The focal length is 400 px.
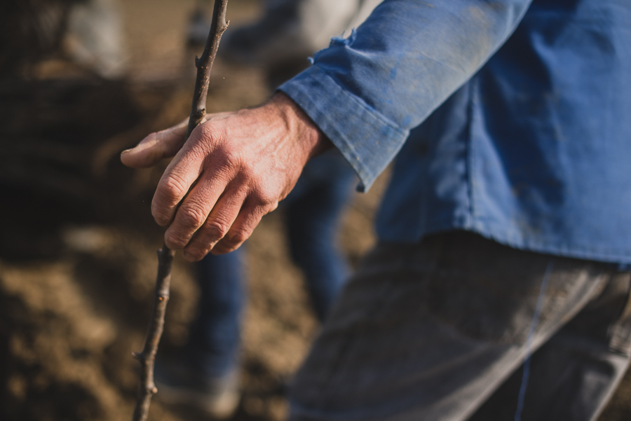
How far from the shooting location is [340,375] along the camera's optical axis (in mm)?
886

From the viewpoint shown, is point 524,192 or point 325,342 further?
point 325,342

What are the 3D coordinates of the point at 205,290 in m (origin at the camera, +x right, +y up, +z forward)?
(-0.38, -0.27, 1.36)

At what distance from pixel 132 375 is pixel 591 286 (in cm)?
156

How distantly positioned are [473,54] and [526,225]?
1.03 feet

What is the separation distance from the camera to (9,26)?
1.39m

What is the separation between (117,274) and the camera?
2.03 meters

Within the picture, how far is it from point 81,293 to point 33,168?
0.66 meters

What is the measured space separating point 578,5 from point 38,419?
5.63 feet

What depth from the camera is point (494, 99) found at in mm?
725

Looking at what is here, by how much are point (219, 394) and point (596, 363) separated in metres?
1.17

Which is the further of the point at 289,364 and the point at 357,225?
the point at 357,225

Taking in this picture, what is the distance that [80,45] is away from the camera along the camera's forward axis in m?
1.73

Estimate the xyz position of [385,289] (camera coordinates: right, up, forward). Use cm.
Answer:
(15, -17, 86)

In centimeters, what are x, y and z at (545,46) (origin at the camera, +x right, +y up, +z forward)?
(39, 28, 68)

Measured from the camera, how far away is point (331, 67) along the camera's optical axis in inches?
20.9

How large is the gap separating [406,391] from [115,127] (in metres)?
1.39

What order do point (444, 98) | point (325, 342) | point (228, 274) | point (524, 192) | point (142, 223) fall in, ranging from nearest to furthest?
point (444, 98) < point (524, 192) < point (325, 342) < point (228, 274) < point (142, 223)

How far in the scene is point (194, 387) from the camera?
55.2 inches

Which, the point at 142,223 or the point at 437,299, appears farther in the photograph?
the point at 142,223

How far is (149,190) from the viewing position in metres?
1.57

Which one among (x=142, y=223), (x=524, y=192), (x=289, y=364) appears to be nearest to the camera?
(x=524, y=192)

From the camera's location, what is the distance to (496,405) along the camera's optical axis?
88 centimetres
